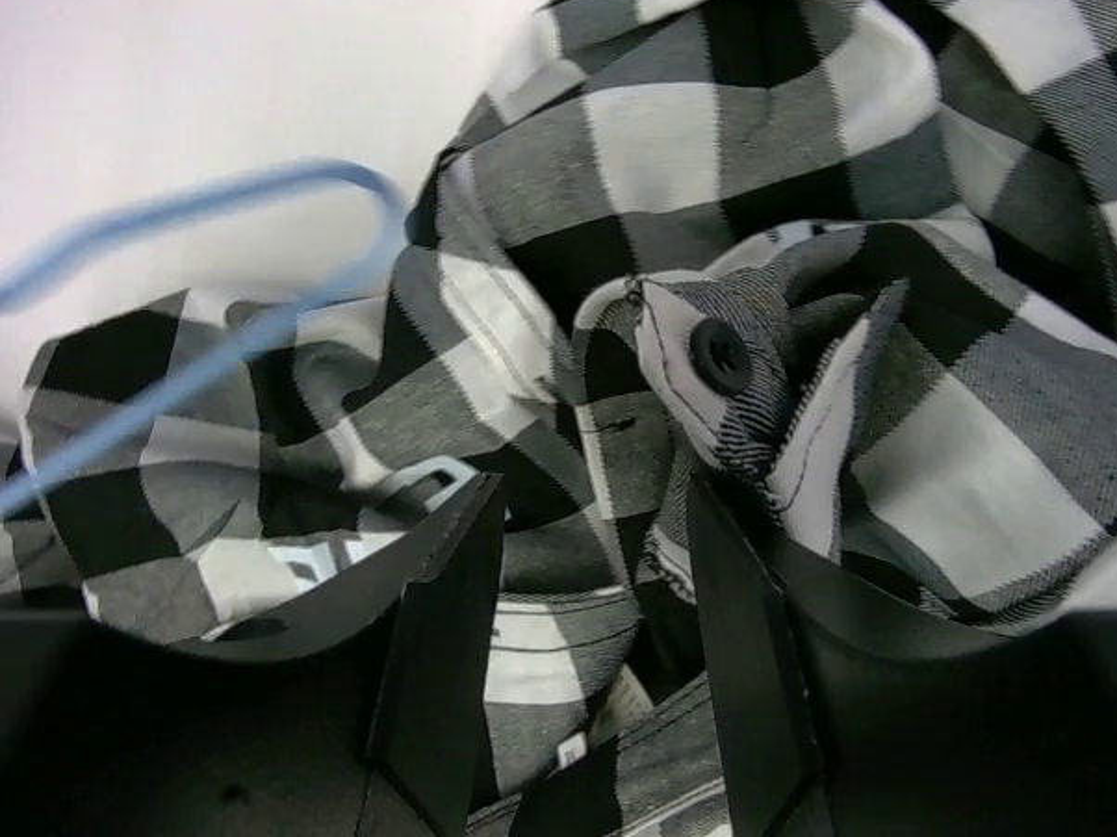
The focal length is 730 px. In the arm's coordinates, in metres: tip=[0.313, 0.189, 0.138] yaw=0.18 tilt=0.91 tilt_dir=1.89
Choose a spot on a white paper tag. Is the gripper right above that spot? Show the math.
White paper tag: pixel (628, 702)
Going straight down, the gripper lands at: (621, 479)
Error right in the image ≈ -0.005 m
Error up in the image ≈ -0.073 m
Image right, in the arm's axes = (cos(yaw), sin(yaw)) = (cos(0.18), sin(0.18)) = (0.984, 0.179)
Image up, in the arm's axes = (-sin(yaw), cos(yaw)) = (-0.179, 0.984)
Move = error right × image right + error up × image up = -0.005 × (0.984, 0.179) + (-0.073) × (-0.179, 0.984) = (0.008, -0.073) m
New position = tip + move = (0.313, 0.189) + (0.008, -0.073) = (0.321, 0.116) m
Distance to move = √(0.008² + (-0.073)²) = 0.073 m
Lined up (within 0.02 m)? 0.073 ≥ 0.02, so no
